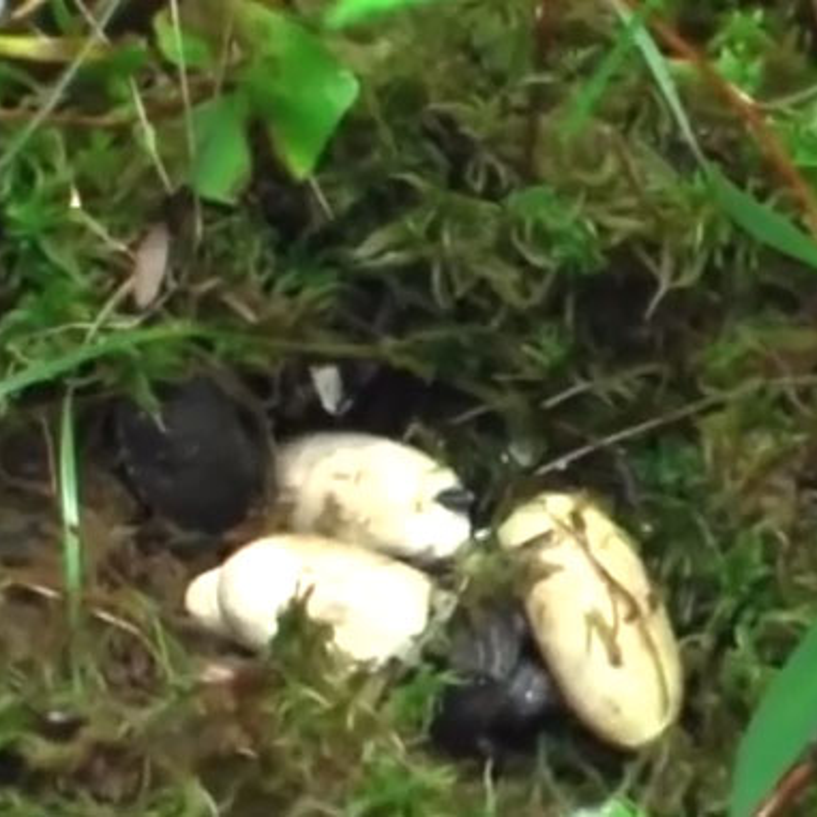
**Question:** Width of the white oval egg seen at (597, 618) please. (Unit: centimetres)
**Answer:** About 1.3 centimeters.

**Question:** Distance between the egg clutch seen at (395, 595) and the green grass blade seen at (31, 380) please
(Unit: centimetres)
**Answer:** About 4.5 centimeters.

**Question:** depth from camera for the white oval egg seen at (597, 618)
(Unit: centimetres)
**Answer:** About 34.8 centimeters.

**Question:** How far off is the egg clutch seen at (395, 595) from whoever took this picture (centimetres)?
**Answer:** About 35.3 centimeters.

